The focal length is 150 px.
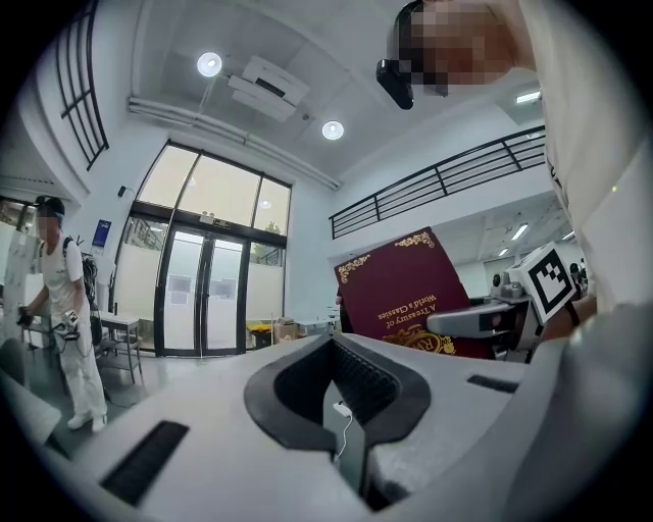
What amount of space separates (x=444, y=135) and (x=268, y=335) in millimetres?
5735

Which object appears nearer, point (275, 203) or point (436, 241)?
point (436, 241)

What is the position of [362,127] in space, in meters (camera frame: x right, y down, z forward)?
(0.959, -3.565, 3.380)

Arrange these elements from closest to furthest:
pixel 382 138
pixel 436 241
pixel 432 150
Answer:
pixel 436 241 → pixel 432 150 → pixel 382 138

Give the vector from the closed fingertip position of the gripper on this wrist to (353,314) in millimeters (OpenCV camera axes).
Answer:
(31, 29, 111)

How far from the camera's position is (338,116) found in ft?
10.348

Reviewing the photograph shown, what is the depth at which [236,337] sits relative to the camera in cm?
264.6

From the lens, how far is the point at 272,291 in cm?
341.9

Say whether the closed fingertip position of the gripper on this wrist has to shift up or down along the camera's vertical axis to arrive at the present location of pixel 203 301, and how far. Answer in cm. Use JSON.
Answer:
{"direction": "down", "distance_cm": 73.5}

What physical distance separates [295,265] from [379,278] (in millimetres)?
3515

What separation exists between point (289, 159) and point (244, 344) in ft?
14.970

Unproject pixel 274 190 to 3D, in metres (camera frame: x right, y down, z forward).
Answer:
(-1.450, -1.927, 3.959)

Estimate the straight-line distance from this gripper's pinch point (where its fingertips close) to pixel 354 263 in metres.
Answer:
0.136

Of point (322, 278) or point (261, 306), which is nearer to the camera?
point (261, 306)

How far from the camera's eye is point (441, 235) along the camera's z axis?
2747 mm

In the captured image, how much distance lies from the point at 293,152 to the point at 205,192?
2713mm

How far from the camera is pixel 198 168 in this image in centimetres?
260.5

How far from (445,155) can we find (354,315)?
12.862ft

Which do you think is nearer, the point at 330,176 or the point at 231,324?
the point at 231,324

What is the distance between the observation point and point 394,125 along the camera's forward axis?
10.216 ft

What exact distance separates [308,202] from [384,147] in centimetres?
268.5

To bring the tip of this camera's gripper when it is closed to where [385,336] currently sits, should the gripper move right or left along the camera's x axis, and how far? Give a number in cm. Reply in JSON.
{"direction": "right", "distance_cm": 7.2}

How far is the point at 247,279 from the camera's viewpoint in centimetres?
303.5

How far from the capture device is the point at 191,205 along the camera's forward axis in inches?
97.45

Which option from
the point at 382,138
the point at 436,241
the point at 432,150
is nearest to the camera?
the point at 436,241

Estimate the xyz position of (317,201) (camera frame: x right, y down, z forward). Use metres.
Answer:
(-0.285, -1.764, 4.511)

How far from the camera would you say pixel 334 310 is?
376.0 cm
